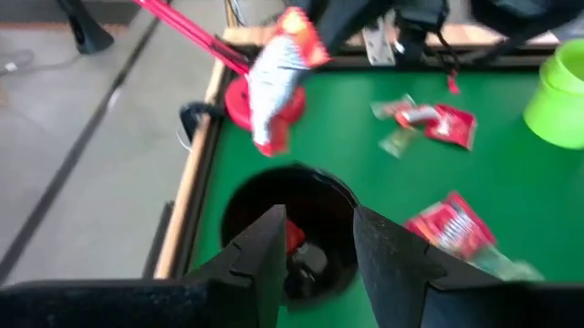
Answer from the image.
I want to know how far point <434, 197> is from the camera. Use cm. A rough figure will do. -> 43
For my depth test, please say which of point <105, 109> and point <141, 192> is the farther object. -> point <105, 109>
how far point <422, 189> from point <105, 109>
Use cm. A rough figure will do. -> 194
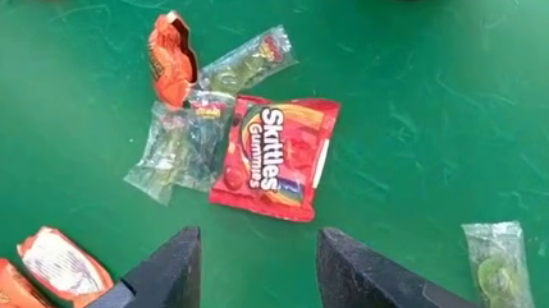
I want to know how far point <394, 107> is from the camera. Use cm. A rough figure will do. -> 32
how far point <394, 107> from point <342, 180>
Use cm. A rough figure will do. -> 7
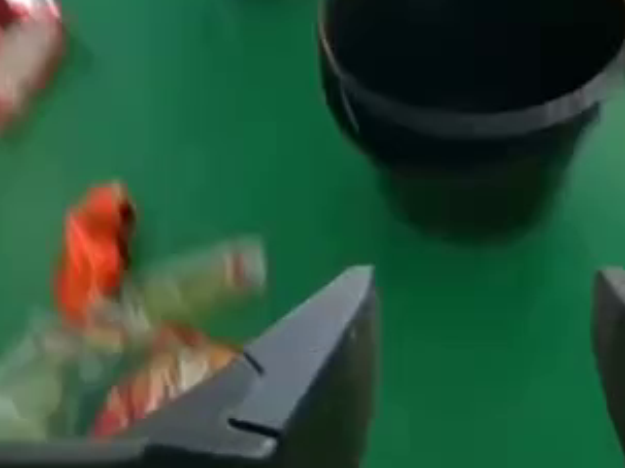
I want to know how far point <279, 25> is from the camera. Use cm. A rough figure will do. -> 48
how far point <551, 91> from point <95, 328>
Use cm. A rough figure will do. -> 28
